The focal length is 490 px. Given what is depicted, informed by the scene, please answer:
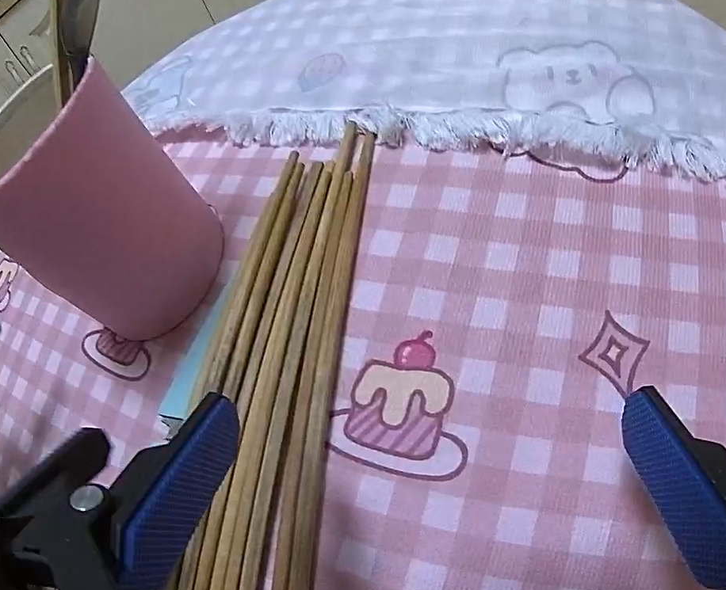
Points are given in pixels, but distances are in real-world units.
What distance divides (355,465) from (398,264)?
82 mm

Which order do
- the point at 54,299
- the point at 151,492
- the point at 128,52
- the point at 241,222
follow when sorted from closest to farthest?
the point at 151,492 → the point at 241,222 → the point at 54,299 → the point at 128,52

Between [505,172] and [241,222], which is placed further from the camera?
[241,222]

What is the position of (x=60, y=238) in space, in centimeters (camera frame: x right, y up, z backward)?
(-11.5, 1.8, -15.9)

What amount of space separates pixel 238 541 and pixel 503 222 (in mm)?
163

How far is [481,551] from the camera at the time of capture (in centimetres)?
14.0

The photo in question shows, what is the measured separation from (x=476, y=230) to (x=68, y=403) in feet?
0.724

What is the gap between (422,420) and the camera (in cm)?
16.7

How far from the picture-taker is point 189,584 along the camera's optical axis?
159 millimetres

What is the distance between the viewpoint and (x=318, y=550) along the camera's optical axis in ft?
0.511

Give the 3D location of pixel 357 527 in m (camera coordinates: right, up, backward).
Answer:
(-0.004, -0.080, -0.156)

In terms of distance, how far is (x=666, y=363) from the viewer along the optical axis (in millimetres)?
146

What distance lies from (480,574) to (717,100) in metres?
0.237

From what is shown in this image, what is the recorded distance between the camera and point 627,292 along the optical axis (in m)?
0.163

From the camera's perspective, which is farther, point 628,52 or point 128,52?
point 128,52

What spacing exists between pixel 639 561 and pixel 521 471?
0.052 m

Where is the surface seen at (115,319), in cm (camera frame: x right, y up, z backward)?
(-11.5, -1.3, -20.7)

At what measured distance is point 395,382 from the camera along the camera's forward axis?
0.578 ft

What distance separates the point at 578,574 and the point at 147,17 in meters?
1.213

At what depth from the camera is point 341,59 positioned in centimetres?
27.2

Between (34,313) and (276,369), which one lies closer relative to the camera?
(276,369)

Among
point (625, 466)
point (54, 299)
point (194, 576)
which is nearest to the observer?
point (625, 466)

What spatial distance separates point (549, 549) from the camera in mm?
134
